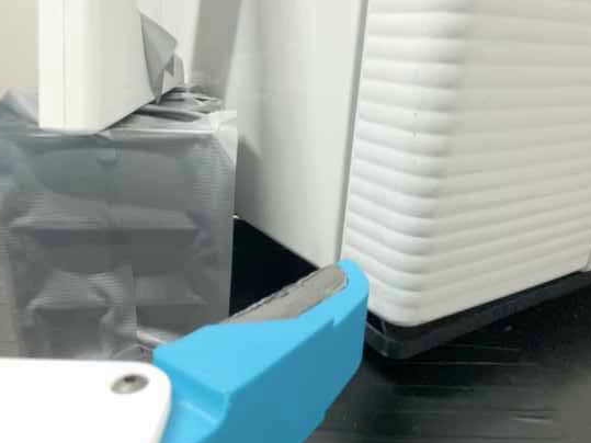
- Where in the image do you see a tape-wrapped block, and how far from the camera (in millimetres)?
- x=111, y=231, 193 millimeters
